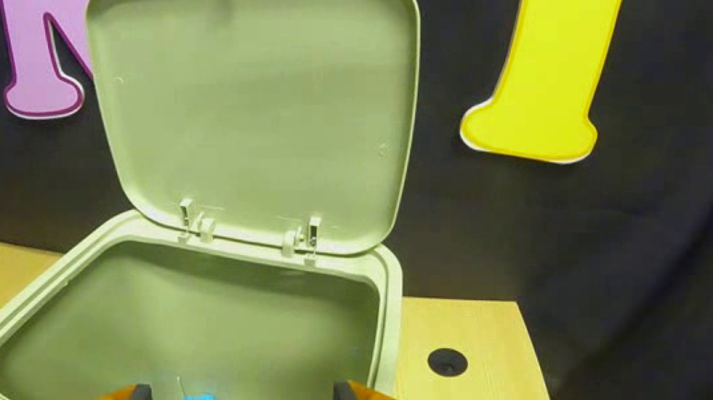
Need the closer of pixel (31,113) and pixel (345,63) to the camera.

pixel (345,63)

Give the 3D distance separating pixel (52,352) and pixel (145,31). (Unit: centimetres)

23

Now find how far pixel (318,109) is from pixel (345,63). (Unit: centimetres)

3

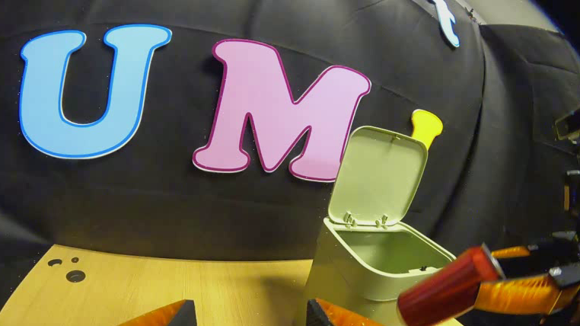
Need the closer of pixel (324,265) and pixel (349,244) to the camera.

pixel (324,265)

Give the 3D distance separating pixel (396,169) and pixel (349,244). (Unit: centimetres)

19

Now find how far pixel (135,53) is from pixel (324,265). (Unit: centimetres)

51

